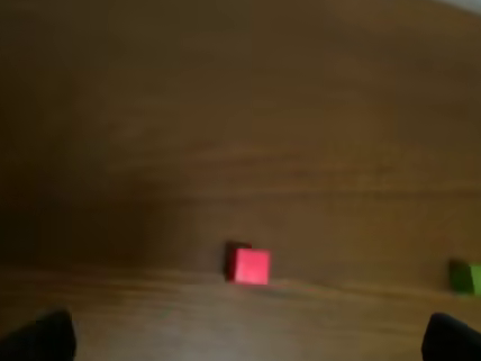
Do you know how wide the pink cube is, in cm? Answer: About 2.9 cm.
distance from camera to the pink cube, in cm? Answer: About 29.0 cm.
